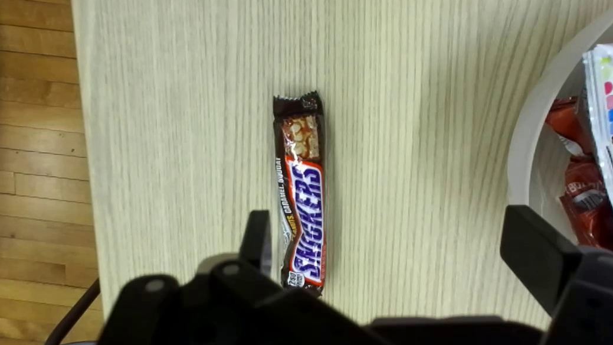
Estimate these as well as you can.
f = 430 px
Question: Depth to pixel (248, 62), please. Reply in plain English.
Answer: Looks like 28.9 cm.

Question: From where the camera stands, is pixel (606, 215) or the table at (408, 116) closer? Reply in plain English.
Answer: Pixel (606, 215) is closer to the camera.

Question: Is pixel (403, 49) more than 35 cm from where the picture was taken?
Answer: No.

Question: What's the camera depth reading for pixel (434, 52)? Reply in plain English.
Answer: Somewhere near 28.0 cm.

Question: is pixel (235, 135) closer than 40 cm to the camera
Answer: Yes.

